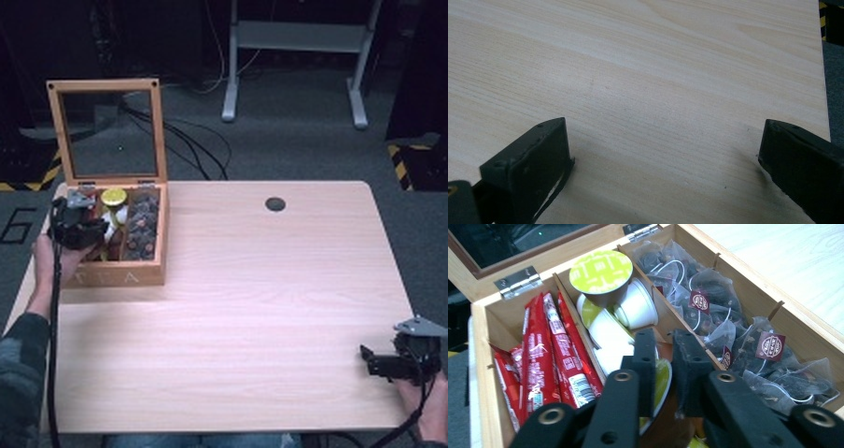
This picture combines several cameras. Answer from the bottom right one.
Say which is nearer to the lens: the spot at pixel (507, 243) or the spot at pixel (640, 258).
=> the spot at pixel (640, 258)
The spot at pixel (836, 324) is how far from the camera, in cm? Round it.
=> about 22 centimeters
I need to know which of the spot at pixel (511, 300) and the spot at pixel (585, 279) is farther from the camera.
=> the spot at pixel (511, 300)
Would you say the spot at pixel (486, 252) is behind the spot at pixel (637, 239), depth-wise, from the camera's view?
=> yes
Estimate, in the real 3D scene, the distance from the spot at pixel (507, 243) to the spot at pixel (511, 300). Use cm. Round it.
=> about 144 centimeters
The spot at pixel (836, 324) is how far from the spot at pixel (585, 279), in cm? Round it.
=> about 26 centimeters
